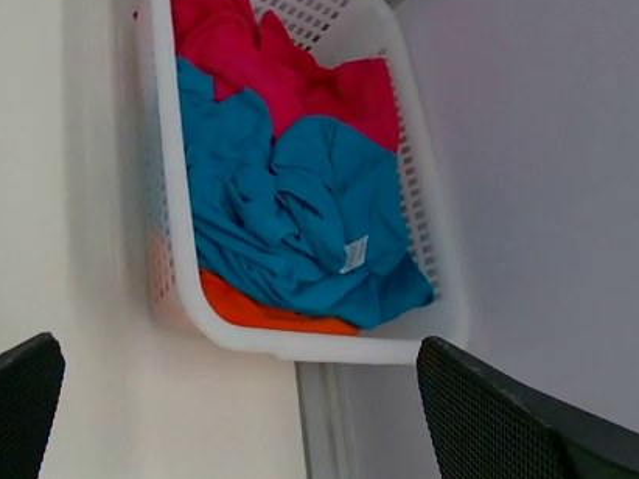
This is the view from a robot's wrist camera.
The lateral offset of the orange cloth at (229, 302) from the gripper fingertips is 0.009 meters left.
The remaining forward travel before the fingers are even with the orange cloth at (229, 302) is 0.150 meters.
